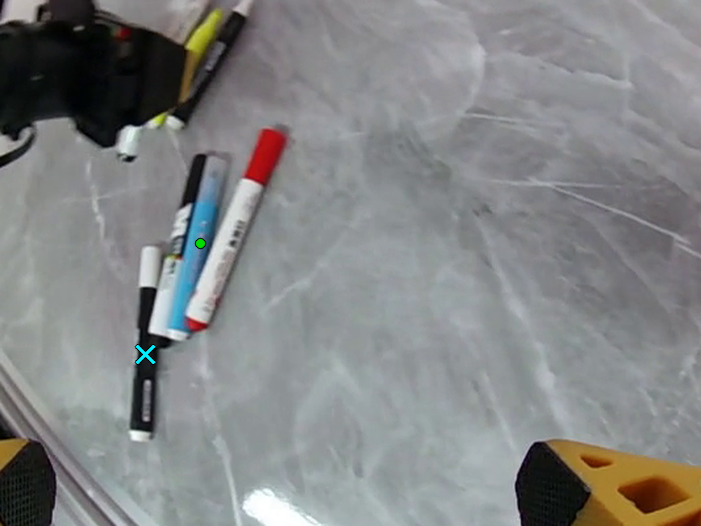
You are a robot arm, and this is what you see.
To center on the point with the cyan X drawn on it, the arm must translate left.
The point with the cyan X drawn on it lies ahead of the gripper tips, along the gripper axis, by 22.9 cm.
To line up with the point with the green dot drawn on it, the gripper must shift left.
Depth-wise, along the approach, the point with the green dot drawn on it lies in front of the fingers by 27.4 cm.
